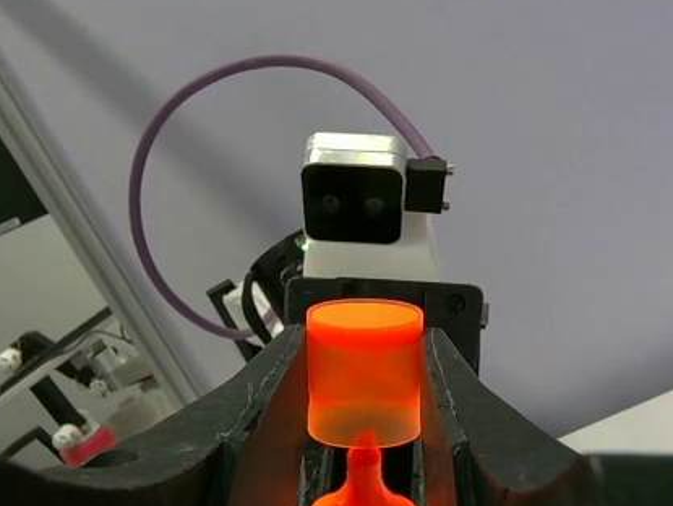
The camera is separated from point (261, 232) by 768mm.
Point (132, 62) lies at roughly 734mm from the camera.
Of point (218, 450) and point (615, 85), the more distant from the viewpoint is point (615, 85).
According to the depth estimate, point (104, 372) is 1036mm from the camera.
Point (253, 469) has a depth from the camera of 83mm.
